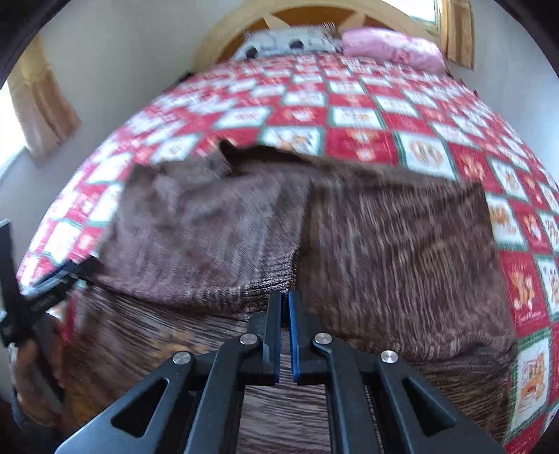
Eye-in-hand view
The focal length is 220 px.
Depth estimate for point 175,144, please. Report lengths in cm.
33 cm.

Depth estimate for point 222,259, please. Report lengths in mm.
171 mm.

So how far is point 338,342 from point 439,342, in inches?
4 in.

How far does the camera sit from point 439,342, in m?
0.10 m.

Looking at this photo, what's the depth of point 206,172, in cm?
24 cm.

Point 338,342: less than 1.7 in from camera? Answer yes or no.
No.

